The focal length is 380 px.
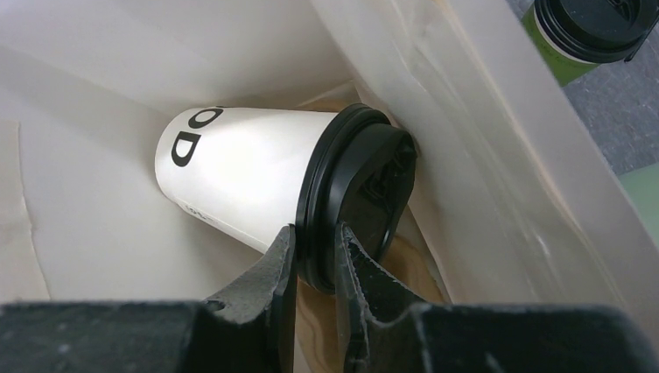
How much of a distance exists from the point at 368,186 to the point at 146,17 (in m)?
0.15

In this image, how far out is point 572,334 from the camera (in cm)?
3.2

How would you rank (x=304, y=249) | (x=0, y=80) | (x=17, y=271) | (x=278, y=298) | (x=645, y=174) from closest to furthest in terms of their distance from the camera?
(x=278, y=298) → (x=304, y=249) → (x=0, y=80) → (x=17, y=271) → (x=645, y=174)

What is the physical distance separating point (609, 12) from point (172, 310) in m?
0.38

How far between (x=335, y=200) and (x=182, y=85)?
13.6cm

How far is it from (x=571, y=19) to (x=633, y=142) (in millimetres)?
201

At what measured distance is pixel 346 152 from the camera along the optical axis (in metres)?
0.15

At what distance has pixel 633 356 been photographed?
3.1 centimetres

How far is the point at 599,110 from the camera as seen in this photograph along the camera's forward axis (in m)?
0.41

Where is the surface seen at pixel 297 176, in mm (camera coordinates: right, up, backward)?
(-13, 4, -153)

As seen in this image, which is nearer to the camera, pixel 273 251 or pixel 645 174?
pixel 273 251

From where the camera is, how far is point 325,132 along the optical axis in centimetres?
15.4

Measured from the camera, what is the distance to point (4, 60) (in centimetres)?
16.9

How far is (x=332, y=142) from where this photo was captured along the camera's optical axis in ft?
0.50

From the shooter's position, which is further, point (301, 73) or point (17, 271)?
point (301, 73)

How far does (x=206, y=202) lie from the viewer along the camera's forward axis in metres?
0.18

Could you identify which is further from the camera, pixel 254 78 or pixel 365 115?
pixel 254 78

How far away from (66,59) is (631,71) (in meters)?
0.54

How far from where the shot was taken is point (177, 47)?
21.2 centimetres

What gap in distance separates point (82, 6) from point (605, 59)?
0.35 meters

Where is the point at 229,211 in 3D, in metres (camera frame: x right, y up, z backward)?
(-0.046, -0.012, -0.173)

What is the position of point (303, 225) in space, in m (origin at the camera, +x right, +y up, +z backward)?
(-0.010, -0.015, -0.146)

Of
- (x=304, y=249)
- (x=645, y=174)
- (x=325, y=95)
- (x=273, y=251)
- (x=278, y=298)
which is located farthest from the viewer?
(x=645, y=174)
